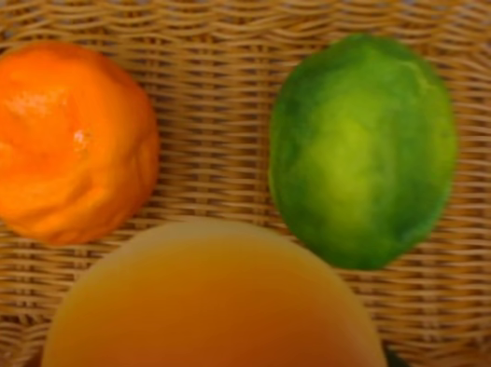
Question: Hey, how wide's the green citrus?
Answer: 0.064m

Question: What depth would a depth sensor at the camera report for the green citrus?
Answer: 0.186m

